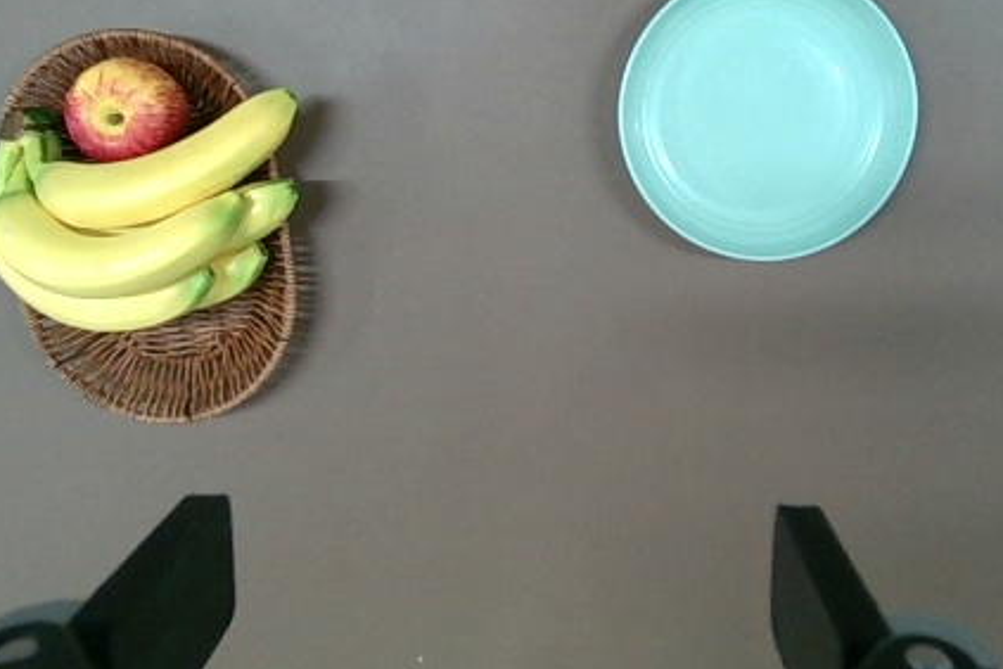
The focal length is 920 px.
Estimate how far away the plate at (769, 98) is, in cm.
61.2
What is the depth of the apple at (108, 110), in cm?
56.4
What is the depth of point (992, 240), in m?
0.641
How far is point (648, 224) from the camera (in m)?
0.654
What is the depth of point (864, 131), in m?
0.627
